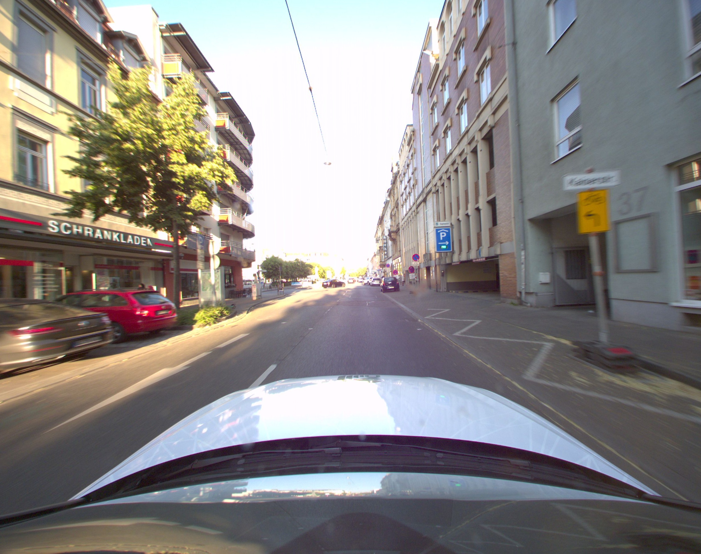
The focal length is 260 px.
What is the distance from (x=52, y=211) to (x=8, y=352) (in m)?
9.81

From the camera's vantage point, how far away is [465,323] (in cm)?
812

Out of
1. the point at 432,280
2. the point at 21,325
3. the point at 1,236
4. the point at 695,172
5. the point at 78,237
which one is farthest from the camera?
the point at 432,280

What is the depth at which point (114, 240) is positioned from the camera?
12.0m

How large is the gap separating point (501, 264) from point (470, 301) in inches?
95.5

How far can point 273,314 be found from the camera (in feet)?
40.7

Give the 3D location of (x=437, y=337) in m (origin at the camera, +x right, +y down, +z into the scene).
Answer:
(2.13, 1.58, 6.78)

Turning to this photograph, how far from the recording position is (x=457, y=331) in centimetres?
713

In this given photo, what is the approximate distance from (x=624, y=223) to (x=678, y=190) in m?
1.02

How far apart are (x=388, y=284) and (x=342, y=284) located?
19.6m

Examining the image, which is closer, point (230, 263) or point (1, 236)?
point (1, 236)

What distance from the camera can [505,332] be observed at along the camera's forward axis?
21.4 ft

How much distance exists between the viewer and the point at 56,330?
495 cm

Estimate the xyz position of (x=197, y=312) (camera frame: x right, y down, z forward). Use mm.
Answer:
(-6086, 1392, 10077)

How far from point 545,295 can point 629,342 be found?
17.1ft

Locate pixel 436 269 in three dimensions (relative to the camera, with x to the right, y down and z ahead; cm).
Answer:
(658, -47, 2129)

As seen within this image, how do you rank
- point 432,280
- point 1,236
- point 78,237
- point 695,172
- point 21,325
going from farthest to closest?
point 432,280 → point 78,237 → point 1,236 → point 695,172 → point 21,325

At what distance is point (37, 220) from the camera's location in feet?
30.2

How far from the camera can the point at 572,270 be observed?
9.55 metres

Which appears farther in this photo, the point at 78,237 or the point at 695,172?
the point at 78,237

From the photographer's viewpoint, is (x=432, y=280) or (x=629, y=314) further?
(x=432, y=280)

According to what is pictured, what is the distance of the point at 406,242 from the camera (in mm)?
35511

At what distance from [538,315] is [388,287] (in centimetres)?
1800
